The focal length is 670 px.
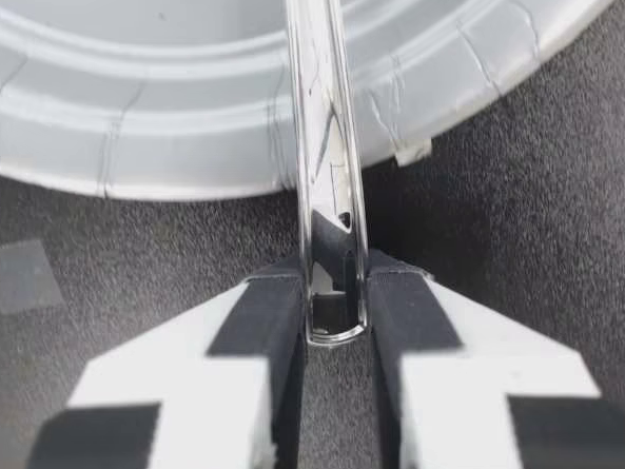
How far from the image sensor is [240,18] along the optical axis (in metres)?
0.15

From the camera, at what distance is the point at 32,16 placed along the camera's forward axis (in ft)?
0.52

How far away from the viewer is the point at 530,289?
16.6 centimetres

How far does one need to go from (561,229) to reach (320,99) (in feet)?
0.24

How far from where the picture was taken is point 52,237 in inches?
6.98

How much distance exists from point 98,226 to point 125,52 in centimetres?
4.5

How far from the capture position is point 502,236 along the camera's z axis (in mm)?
163

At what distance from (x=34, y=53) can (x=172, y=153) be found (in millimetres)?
42

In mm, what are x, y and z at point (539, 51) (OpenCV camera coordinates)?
(47, -38, 137)

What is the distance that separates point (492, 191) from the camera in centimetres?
16.0

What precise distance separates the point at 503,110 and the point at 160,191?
81mm

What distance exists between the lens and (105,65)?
160mm

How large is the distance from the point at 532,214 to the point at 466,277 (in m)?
0.02

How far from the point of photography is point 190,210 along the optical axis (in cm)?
17.0

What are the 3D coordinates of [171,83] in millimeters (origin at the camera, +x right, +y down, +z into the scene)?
(-33, -35, 157)

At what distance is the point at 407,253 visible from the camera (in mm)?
167

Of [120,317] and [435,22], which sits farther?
[120,317]

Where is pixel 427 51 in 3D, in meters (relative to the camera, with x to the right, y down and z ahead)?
(0.024, -0.039, 0.142)

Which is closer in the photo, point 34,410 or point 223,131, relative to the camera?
point 223,131

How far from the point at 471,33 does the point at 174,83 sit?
0.07 m
